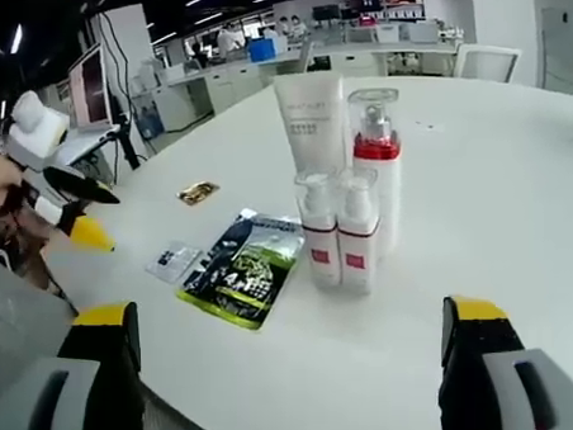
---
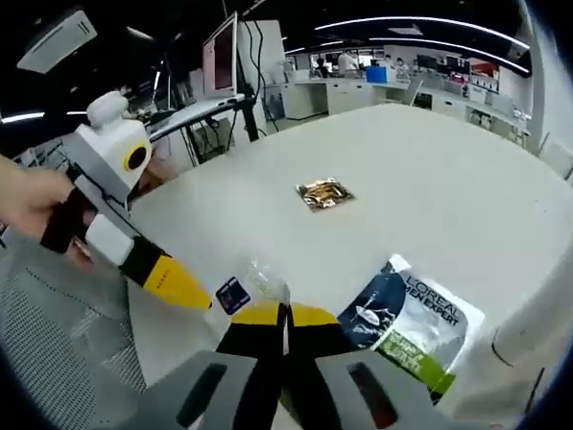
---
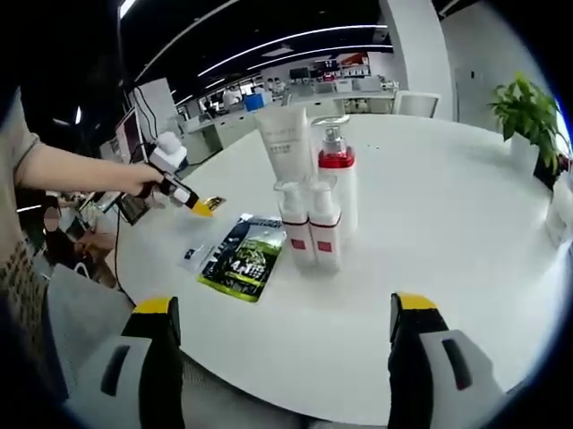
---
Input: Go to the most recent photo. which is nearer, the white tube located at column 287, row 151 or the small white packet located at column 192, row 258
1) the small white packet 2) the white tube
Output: 2
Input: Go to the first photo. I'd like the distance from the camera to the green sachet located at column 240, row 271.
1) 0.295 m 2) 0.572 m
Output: 1
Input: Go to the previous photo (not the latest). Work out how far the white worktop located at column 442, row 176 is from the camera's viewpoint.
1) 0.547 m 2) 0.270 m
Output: 2
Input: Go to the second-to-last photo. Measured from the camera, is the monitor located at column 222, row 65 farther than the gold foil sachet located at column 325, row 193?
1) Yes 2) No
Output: 1
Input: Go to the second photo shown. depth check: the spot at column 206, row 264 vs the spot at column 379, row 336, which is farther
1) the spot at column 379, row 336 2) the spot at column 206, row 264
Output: 2
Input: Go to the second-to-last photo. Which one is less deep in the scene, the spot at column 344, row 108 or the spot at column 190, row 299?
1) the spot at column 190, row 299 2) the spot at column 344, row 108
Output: 1
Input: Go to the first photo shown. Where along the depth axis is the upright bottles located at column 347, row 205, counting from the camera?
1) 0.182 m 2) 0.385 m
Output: 1
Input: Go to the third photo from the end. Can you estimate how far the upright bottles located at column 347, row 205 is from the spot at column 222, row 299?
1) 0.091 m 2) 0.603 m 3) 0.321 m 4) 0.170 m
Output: 4
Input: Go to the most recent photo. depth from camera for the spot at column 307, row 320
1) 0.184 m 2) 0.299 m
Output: 1
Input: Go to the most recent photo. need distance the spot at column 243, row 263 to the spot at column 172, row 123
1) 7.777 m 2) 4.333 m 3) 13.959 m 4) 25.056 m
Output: 2
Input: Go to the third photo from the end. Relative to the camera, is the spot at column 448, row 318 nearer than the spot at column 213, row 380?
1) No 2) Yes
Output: 2
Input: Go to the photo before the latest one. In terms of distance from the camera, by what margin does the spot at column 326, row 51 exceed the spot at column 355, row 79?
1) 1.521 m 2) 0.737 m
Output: 1
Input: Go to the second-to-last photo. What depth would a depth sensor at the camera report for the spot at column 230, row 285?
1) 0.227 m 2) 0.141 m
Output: 2
